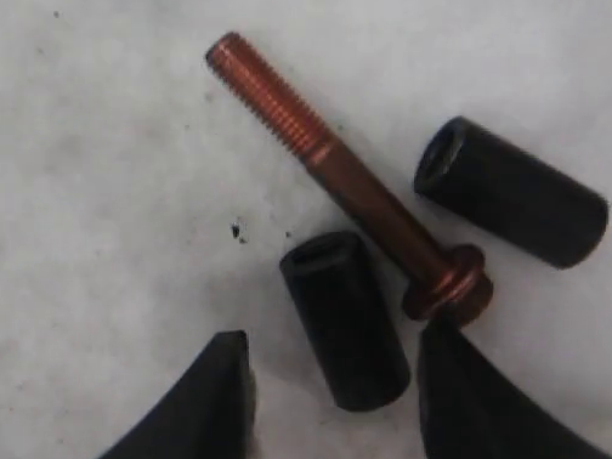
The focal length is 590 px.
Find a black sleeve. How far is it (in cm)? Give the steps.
Position in the image: (343, 316)
Edges: (314, 236), (383, 405)
Apparent span = √((383 − 314)² + (405 − 236)²) = 183 px
True span ≈ 3.4 cm
Depth = focal length × true span ÷ apparent span = 590 × 3.4 ÷ 183 = 11.0 cm
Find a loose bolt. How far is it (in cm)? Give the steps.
Position in the image: (338, 181)
Edges: (228, 87), (479, 313)
Apparent span = √((479 − 228)² + (313 − 87)²) = 338 px
True span ≈ 6.1 cm
Depth = focal length × true span ÷ apparent span = 590 × 6.1 ÷ 338 = 10.6 cm
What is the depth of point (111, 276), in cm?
11.7
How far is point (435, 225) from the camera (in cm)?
11.6
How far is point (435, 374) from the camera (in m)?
0.102
